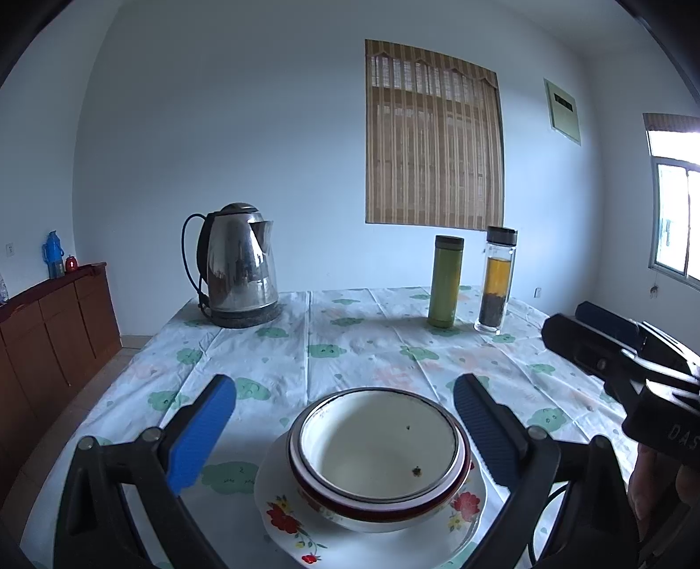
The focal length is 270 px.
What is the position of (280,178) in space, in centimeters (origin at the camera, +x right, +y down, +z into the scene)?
(-45.0, -69.6, 163.5)

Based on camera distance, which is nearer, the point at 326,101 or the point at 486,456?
the point at 486,456

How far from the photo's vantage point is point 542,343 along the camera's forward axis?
1.465ft

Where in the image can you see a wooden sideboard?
[49, 330]

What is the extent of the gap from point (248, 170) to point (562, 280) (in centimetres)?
301.5

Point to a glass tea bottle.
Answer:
[497, 280]

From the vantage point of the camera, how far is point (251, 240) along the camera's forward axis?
50.7 centimetres

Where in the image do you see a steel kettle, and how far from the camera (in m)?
[239, 271], 0.512 m

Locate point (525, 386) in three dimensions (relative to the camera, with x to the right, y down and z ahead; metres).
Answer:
(0.266, 0.149, 0.324)

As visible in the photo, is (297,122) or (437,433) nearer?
(437,433)

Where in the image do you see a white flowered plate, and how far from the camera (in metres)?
[288,524], 0.125 metres

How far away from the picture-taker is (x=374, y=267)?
189.5cm

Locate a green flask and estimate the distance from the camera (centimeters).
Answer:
(445, 286), 51.9 centimeters

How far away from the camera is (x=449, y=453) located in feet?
0.466

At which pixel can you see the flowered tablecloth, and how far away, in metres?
[351,347], 0.449 metres

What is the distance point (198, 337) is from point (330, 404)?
388 mm

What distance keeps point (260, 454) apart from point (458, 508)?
0.633 ft

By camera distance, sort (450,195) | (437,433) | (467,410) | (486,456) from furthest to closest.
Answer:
(450,195), (437,433), (467,410), (486,456)

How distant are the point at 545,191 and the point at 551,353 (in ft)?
7.536

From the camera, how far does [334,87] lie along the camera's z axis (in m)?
1.509

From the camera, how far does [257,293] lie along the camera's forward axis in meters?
0.535

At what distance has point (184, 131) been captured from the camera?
4.647ft

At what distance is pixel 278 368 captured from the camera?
0.379m
